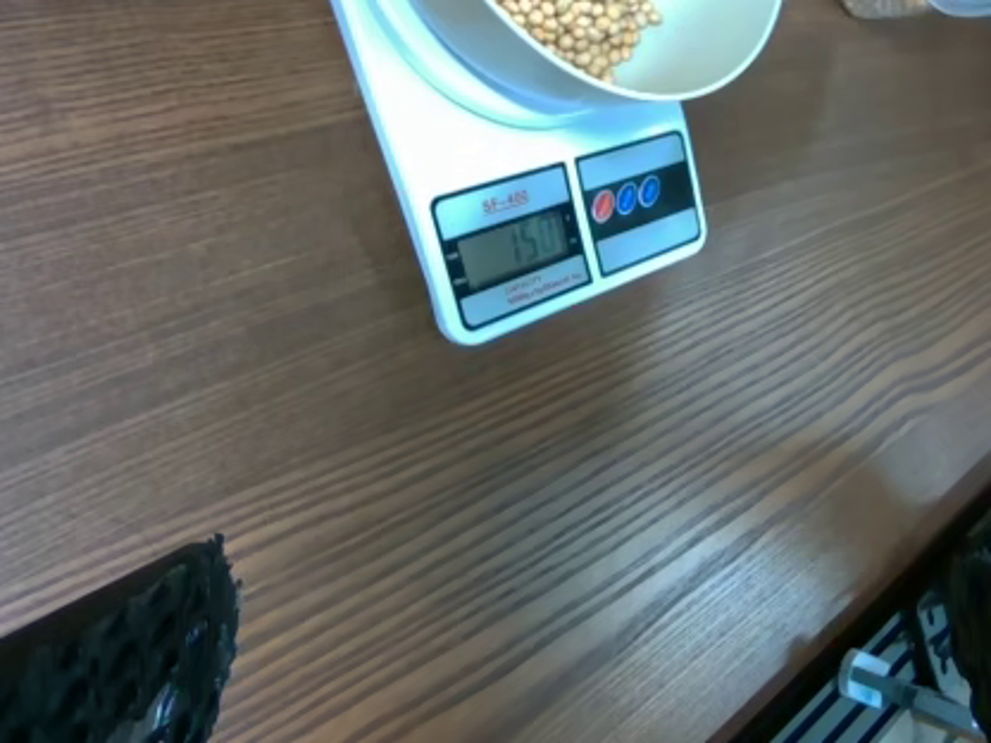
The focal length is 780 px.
Report fingertip-to-display range. Answer: Approximately 0.241 m.
Where's the scale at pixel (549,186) relative to the claw, left or right? Answer: Left.
How far forward must the end effector still travel before its fingertips come level with the scale? Answer: Approximately 0.251 m.
